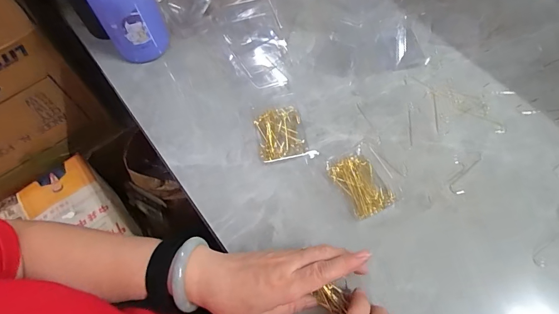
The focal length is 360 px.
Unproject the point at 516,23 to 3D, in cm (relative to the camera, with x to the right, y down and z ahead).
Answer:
(33.7, -19.0, 50.7)

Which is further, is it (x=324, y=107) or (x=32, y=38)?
(x=32, y=38)

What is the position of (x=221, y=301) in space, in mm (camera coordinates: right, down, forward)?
(-50, 125, 308)

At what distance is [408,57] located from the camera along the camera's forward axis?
482 millimetres

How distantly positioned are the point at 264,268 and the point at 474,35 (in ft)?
1.41

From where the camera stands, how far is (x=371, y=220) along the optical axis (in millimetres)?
389

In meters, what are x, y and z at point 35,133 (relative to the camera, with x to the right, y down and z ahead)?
(-0.485, -0.046, 0.709)

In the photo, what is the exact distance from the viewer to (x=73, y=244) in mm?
347

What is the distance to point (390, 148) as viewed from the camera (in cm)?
42.6

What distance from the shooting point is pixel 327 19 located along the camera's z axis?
52.4 cm

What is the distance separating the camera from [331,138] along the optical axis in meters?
0.44

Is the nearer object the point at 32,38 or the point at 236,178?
the point at 236,178

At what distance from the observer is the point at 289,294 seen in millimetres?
304

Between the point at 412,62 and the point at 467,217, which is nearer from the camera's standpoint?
the point at 467,217

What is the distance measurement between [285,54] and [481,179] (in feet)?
0.96

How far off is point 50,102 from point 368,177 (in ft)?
2.02

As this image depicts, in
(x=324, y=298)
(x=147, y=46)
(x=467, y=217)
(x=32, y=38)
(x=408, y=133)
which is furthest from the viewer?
(x=32, y=38)

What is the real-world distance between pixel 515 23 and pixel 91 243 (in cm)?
60.8

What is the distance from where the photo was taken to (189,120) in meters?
0.46

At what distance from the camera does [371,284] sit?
360 mm

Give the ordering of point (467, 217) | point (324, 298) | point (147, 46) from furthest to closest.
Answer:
point (147, 46)
point (467, 217)
point (324, 298)

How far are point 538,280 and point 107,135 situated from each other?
822 mm

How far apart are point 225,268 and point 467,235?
25.3 centimetres
